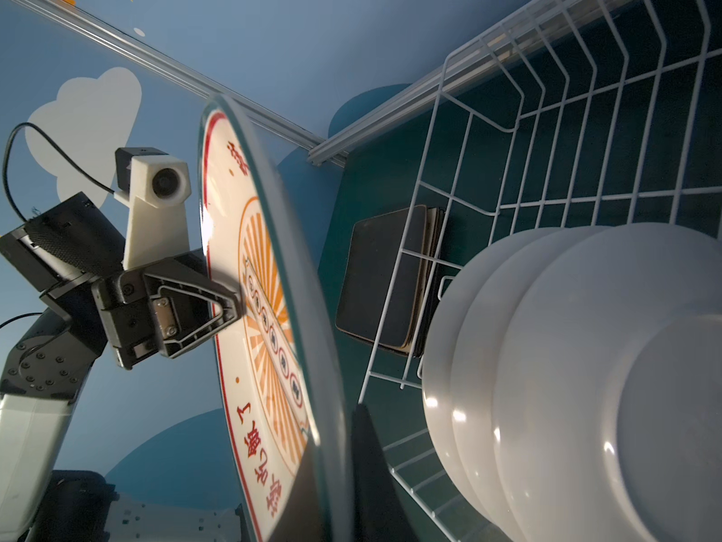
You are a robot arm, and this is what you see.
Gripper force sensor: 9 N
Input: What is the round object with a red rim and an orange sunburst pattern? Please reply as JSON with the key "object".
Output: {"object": "plate"}
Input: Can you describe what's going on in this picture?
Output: A robot gripper holds a decorated plate by its edge beside a white wire rack with plain white dishes, with a blue cloud-patterned backdrop behind.
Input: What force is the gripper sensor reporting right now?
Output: The gripper force sensor reads 9 N.
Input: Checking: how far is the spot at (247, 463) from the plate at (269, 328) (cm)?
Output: 10.3cm.
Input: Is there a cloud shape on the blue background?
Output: Yes, there is a pale cloud shape on the blue background.
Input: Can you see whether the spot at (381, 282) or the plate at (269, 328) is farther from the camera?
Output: The spot at (381, 282).
